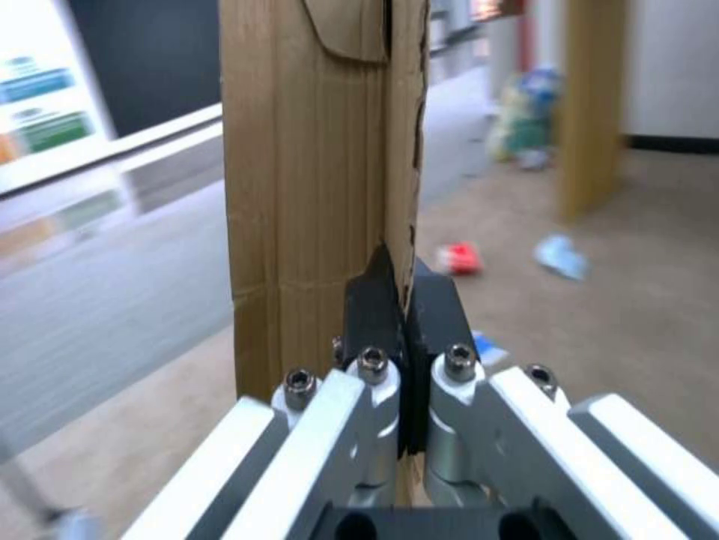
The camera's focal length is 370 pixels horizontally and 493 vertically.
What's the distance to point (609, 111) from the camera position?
Roughly 1.25 metres.
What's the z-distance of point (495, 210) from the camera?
Roughly 1.47 metres.
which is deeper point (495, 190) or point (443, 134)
Point (443, 134).
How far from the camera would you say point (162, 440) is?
Roughly 0.95 metres.
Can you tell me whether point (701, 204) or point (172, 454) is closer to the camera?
Point (172, 454).
